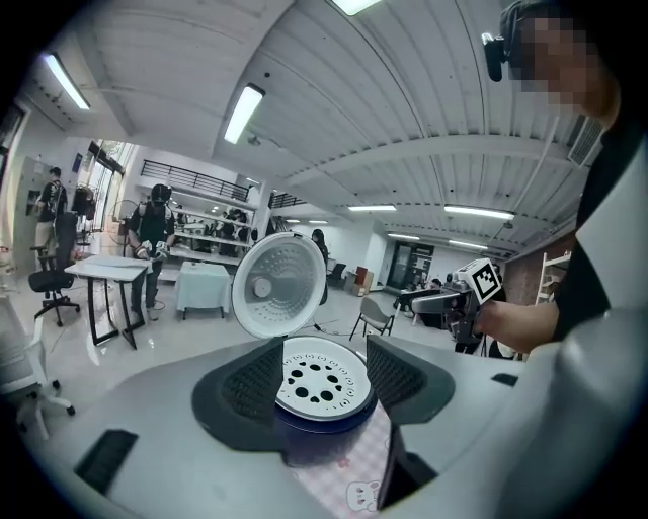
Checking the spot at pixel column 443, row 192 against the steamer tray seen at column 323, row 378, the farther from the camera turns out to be the spot at pixel column 443, row 192.
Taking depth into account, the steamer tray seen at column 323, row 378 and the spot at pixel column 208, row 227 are 3.5 m apart.
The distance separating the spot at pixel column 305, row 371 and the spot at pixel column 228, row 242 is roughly 3.3 m.
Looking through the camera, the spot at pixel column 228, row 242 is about 2.9 m away.
